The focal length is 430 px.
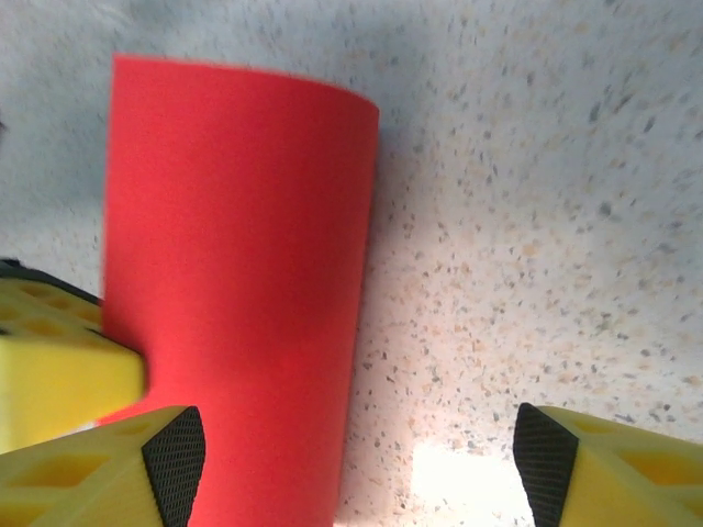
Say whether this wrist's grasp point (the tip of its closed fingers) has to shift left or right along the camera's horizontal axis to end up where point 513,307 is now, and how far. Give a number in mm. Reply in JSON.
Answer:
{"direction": "right", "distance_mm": 57}

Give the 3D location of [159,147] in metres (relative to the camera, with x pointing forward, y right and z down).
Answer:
(0.124, -0.056, -0.035)

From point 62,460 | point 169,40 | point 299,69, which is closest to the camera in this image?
point 62,460

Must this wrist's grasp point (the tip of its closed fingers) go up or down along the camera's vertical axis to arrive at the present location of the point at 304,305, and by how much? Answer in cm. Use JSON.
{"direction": "up", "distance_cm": 2.2}

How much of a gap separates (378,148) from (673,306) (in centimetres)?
12.1

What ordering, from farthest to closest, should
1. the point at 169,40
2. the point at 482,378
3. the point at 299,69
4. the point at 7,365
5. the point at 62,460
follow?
the point at 169,40 > the point at 299,69 > the point at 482,378 > the point at 7,365 > the point at 62,460

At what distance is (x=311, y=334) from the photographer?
0.15m

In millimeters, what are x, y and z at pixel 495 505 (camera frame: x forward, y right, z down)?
(162, 54, 91)

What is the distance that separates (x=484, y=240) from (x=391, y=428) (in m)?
0.09

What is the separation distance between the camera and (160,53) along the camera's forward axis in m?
0.26

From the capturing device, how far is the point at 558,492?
0.07 m

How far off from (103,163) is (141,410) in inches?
9.00

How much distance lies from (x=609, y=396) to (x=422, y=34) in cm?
15.1

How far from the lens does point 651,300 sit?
0.13 m

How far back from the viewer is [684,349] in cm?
13.0

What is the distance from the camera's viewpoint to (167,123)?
0.403 ft

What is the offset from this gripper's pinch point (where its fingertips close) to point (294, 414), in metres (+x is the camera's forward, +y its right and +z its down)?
(0.055, -0.021, 0.016)

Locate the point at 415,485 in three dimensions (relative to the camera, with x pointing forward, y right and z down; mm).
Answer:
(180, 26, 92)

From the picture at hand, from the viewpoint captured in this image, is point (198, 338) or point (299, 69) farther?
point (299, 69)

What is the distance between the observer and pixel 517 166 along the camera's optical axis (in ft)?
0.51

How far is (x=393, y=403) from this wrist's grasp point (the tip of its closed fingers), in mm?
96

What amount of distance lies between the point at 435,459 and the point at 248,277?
109mm

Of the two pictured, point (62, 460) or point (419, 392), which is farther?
point (419, 392)

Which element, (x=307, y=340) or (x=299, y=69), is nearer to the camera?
(x=307, y=340)

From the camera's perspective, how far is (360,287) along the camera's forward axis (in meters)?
0.19

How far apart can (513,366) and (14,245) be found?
43.2 cm

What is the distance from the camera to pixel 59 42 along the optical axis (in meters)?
0.33
